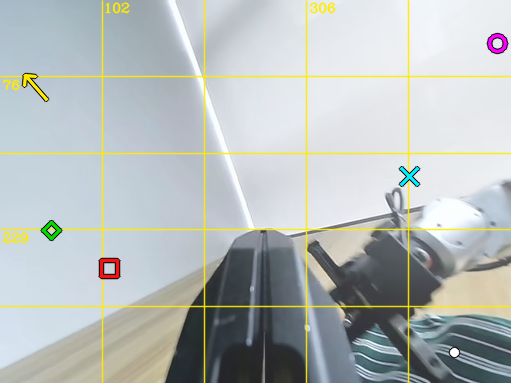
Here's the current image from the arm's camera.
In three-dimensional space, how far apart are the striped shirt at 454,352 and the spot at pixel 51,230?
81.2 cm
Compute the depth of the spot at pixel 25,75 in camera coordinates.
63.7 cm
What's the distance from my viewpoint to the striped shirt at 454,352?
23.4 cm
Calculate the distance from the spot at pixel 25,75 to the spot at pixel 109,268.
57.0 cm
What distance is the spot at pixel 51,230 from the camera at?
60.9 cm
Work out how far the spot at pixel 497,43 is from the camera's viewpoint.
63.4 cm
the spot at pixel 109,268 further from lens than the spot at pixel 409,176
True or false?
False
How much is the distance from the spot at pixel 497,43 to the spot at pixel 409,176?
41.0 cm
